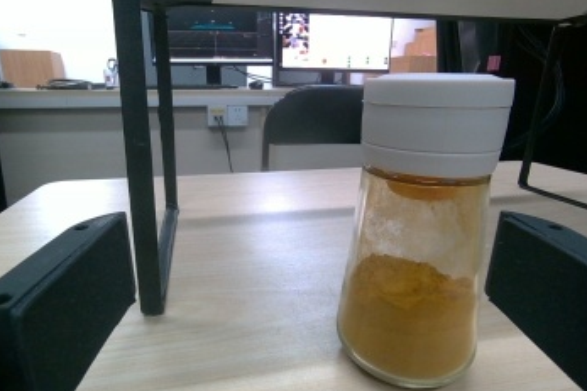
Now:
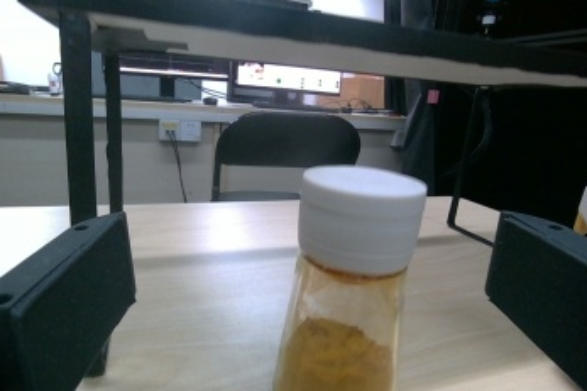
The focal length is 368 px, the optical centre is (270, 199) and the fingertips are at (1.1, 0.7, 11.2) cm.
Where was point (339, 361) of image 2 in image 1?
[411, 290]
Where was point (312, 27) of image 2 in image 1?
out of view
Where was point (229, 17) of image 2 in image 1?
out of view
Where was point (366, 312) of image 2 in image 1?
[439, 238]
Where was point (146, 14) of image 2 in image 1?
out of view
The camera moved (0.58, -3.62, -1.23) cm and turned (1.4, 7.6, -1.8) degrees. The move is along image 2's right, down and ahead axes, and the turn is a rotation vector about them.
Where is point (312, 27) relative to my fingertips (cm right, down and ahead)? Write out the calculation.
Same point in image 1: out of view, so can't triangulate
Estimated depth ~ 20.6 cm
Right of the camera = (x - centre x) * depth / focal length = (312 - 270) * 20.6 / 368 = 2.4 cm
Down from the camera = (y - centre y) * depth / focal length = (27 - 199) * 20.6 / 368 = -9.6 cm
Offset = (right, down, depth) - fingertips = (2.4, -9.6, 20.6) - (1.1, 0.7, 11.2) = (1.3, -10.3, 9.4) cm
If I closed now, would that point be between the fingertips? no
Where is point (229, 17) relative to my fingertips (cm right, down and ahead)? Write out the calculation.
Same point in image 1: out of view, so can't triangulate
Estimated depth ~ 19.2 cm
Right of the camera = (x - centre x) * depth / focal length = (229 - 270) * 19.2 / 368 = -2.1 cm
Down from the camera = (y - centre y) * depth / focal length = (17 - 199) * 19.2 / 368 = -9.5 cm
Offset = (right, down, depth) - fingertips = (-2.1, -9.5, 19.2) - (1.1, 0.7, 11.2) = (-3.2, -10.2, 8.0) cm
If I closed now, would that point be between the fingertips? no
